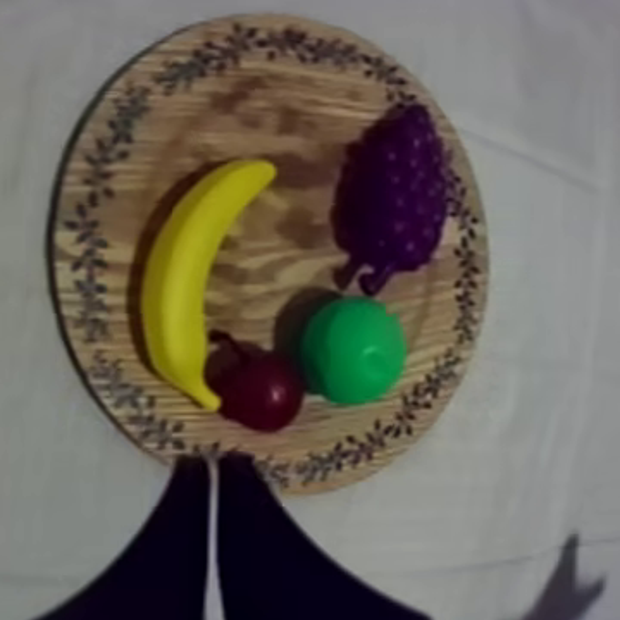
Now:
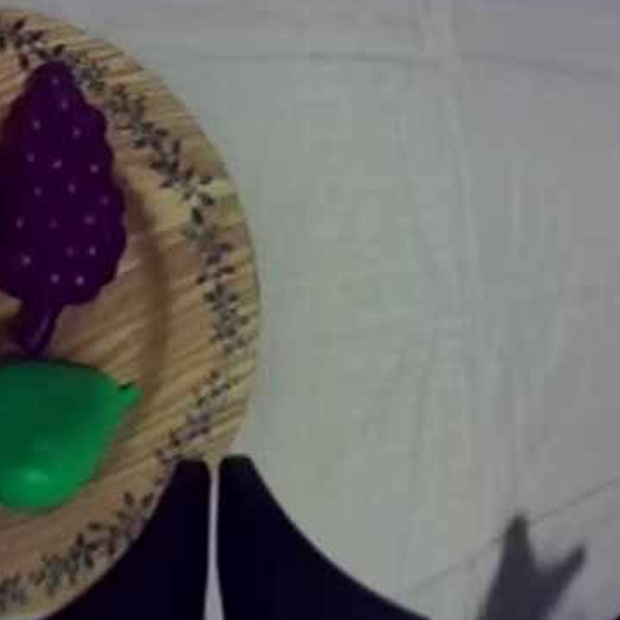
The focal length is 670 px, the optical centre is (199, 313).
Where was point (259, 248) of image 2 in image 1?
[487, 279]
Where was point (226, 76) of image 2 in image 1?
[490, 156]
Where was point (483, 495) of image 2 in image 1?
[565, 507]
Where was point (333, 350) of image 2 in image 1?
[510, 364]
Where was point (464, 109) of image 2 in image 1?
[609, 230]
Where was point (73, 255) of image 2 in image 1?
[415, 236]
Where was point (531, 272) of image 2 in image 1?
out of view
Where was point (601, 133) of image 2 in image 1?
out of view
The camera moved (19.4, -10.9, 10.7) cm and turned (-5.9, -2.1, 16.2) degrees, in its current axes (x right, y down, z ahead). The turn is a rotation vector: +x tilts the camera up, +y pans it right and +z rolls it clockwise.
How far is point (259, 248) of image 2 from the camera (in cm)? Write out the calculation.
Match in image 1: (487, 279)
Lens distortion: too large to triangulate
Estimated depth ≈ 38.4 cm
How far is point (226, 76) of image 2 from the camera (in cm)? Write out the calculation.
Match in image 1: (490, 156)
Lens distortion: too large to triangulate
Estimated depth ≈ 38.0 cm
